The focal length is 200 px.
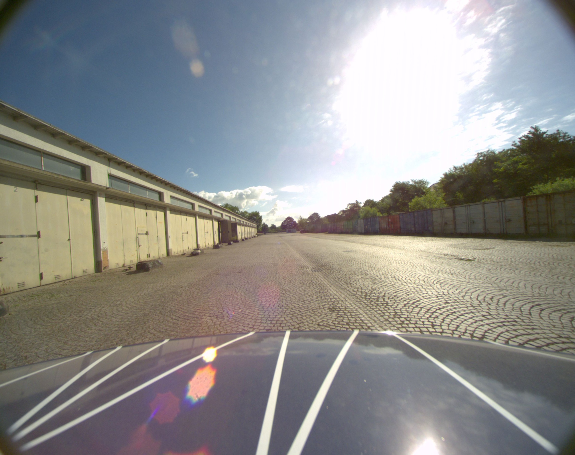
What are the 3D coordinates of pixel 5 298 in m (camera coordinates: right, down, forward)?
(-8.42, 2.04, 6.00)

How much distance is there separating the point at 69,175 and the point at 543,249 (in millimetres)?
22030

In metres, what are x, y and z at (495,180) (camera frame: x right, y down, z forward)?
(29.38, -6.92, 28.65)

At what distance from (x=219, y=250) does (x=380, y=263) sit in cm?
1575

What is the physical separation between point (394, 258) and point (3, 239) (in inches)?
573

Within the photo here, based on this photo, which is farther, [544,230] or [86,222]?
[544,230]

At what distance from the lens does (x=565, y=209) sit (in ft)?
36.8

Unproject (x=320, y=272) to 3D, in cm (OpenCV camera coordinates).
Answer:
(136, 179, 851)

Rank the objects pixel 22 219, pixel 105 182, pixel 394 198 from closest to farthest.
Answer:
1. pixel 22 219
2. pixel 105 182
3. pixel 394 198

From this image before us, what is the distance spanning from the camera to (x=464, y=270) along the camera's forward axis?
680 centimetres

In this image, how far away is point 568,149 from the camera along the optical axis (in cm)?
2447

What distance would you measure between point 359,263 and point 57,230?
40.0 ft

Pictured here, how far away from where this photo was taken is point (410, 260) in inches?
361

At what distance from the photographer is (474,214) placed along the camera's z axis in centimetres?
1624

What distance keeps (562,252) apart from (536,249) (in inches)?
51.5

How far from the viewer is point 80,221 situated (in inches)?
336

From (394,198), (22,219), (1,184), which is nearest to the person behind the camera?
(1,184)

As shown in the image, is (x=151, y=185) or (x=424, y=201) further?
(x=424, y=201)

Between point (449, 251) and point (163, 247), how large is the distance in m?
18.3

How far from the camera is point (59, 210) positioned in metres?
7.71

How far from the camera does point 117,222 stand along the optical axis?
1052 centimetres

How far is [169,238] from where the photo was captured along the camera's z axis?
15.5m

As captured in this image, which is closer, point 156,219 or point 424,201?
point 156,219
